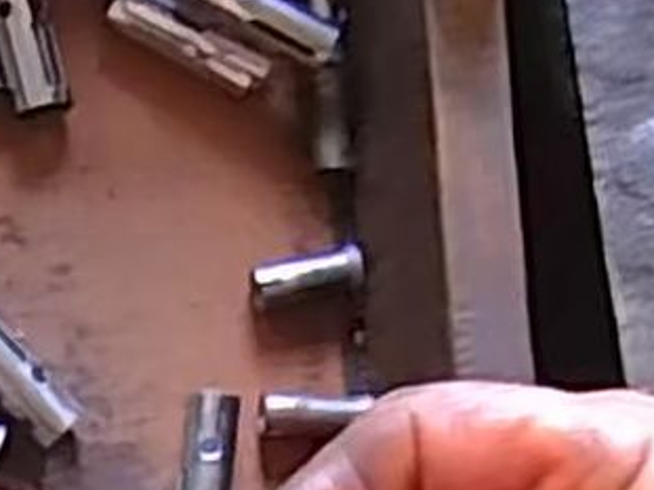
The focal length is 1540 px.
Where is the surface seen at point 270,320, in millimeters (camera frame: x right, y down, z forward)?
(-13, 17, 349)

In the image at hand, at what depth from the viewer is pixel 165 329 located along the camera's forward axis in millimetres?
351

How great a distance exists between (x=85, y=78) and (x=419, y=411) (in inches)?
5.58

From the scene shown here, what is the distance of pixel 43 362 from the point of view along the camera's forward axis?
0.337 meters

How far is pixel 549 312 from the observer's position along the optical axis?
0.361 m

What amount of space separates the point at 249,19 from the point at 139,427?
0.309 feet

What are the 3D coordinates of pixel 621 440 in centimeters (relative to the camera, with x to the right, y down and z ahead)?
(4.5, 3.1, 24.7)

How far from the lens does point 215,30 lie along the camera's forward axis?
0.355 meters

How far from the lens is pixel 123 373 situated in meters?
0.346

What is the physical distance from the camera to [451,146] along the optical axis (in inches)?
12.52

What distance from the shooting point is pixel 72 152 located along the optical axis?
0.355 m

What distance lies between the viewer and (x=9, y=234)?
0.345 m

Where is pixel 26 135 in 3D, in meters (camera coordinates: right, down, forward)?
(-0.069, -0.025, 0.351)

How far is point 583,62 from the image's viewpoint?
355 mm
